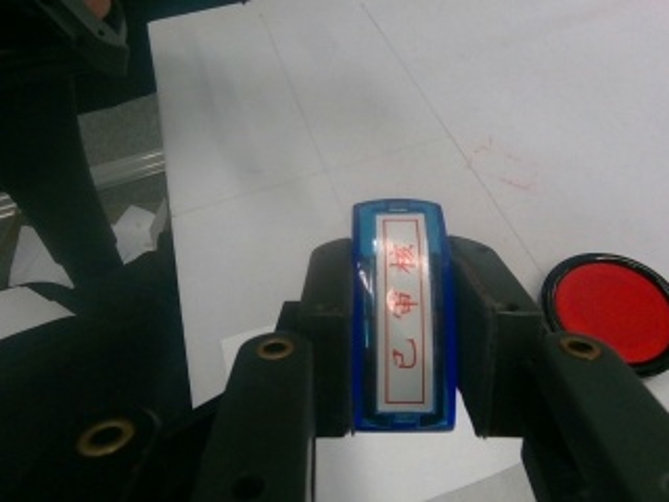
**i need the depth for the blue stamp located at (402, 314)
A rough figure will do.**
9 cm

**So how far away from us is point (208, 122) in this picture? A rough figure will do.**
36 cm

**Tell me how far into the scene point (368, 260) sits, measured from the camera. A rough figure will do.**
9 cm

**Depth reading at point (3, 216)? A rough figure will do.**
126 cm

